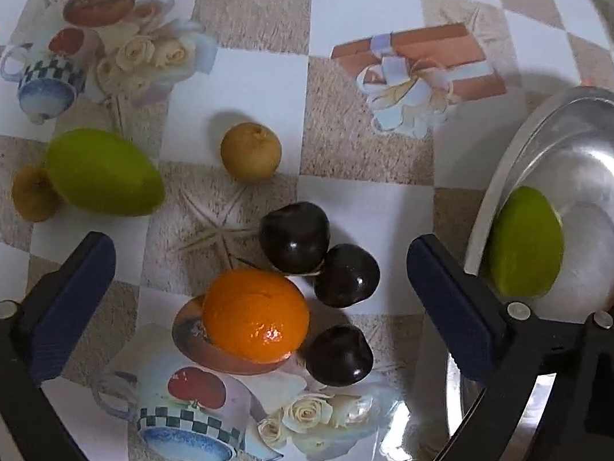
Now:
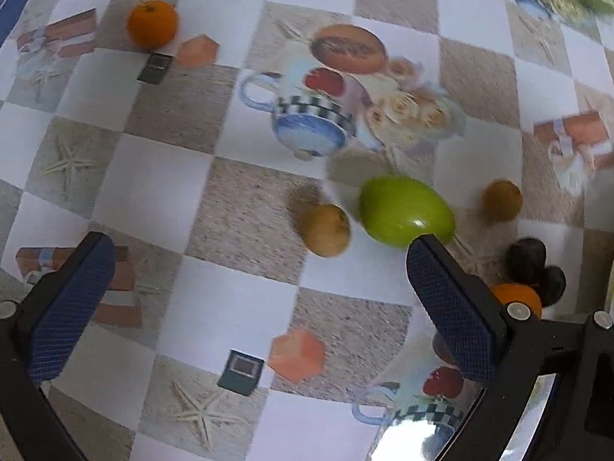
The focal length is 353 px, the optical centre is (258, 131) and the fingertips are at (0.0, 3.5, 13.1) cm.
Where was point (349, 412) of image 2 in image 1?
[91, 398]
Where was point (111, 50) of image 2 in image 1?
out of view
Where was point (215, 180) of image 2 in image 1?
out of view
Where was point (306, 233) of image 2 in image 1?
[12, 196]
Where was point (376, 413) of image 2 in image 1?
[119, 406]
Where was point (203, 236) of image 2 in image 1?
out of view
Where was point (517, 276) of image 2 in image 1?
[276, 258]
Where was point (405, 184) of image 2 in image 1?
[84, 138]
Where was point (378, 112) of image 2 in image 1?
[109, 62]
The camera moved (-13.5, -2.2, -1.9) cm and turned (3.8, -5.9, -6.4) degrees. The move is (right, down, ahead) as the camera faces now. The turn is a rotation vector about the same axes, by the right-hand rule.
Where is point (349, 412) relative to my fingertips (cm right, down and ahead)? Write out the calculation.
In image 1: (91, 398)
Lens distortion: too large to triangulate
Estimated depth ≈ 14.3 cm
Right of the camera ≈ 5.0 cm
Down from the camera ≈ 15.4 cm
Offset = (right, down, depth) - fingertips = (5.0, 15.4, 14.3) - (0.0, 3.5, 13.1) = (5.0, 11.9, 1.2) cm
Between the fingers? no
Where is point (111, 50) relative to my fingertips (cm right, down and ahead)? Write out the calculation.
In image 1: out of view, so can't triangulate
Estimated depth ≈ 25.2 cm
Right of the camera ≈ -11.3 cm
Down from the camera ≈ -6.3 cm
Offset = (right, down, depth) - fingertips = (-11.3, -6.3, 25.2) - (0.0, 3.5, 13.1) = (-11.3, -9.8, 12.1) cm
Between the fingers? no
